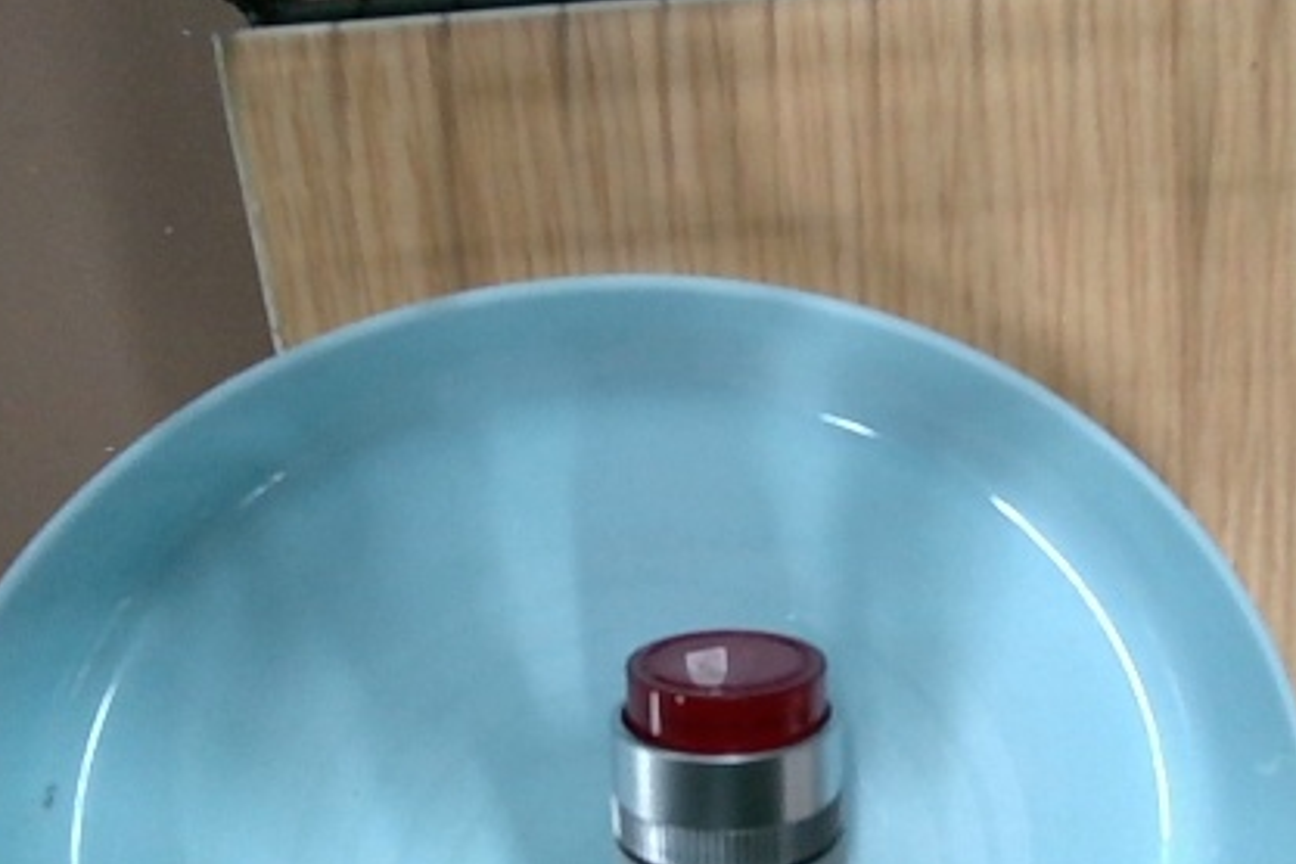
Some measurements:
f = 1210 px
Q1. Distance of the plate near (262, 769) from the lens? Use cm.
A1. 15.8 cm

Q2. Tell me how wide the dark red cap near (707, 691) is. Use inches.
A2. 0.9 in

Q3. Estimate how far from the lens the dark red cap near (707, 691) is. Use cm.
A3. 12.9 cm

